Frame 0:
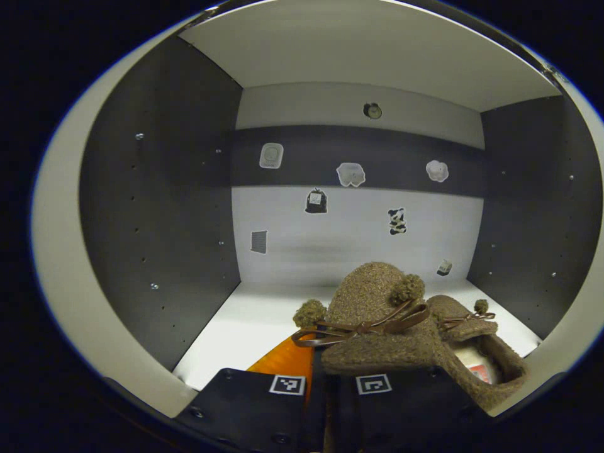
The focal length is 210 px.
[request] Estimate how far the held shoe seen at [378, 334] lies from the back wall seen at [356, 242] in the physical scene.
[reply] I'd say 24.6 cm.
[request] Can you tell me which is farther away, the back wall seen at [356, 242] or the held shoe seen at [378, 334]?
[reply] The back wall is deeper.
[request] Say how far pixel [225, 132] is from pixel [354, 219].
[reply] That's roughly 26.6 cm.
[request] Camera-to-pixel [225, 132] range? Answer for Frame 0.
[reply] About 27.0 cm.
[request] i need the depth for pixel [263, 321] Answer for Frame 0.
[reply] Its depth is about 26.9 cm.
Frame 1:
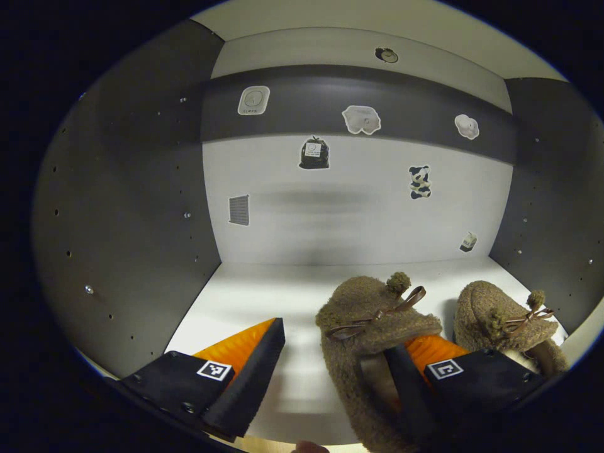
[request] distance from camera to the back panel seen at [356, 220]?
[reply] I'd estimate 26.4 cm.
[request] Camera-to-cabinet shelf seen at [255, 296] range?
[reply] About 24.4 cm from the camera.
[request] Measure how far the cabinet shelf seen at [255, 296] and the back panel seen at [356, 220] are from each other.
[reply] Approximately 17.6 cm.
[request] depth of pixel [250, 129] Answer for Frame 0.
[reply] 28.8 cm.
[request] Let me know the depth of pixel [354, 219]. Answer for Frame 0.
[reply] 32.1 cm from the camera.
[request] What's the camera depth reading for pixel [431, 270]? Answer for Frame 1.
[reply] Close to 26.9 cm.
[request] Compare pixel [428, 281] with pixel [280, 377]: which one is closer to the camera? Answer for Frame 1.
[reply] Pixel [280, 377] is in front.
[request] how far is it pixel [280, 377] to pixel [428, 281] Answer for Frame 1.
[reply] It's about 24.5 cm.
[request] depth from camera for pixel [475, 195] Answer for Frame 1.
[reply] Its depth is about 23.0 cm.
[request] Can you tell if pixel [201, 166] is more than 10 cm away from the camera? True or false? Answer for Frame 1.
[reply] True.
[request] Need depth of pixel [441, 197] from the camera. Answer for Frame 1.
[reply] It's roughly 23.8 cm from the lens.
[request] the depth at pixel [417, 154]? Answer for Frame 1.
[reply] 21.1 cm, roughly.
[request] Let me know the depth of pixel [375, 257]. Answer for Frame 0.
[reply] That's 33.9 cm.
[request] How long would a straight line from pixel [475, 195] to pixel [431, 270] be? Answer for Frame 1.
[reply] I get 16.0 cm.
